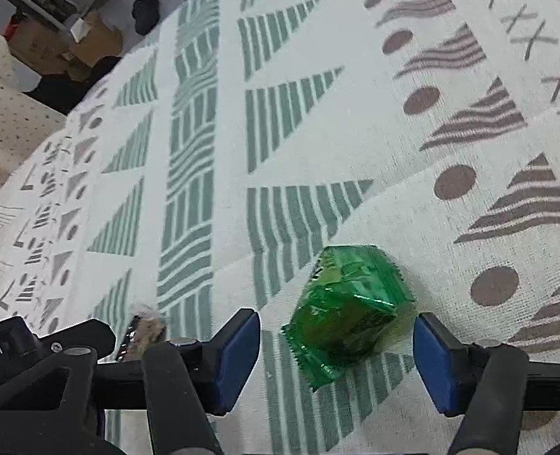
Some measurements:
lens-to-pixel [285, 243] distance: 23.1 cm
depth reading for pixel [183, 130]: 34.8 cm
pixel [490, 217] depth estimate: 16.8 cm
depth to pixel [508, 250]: 15.9 cm
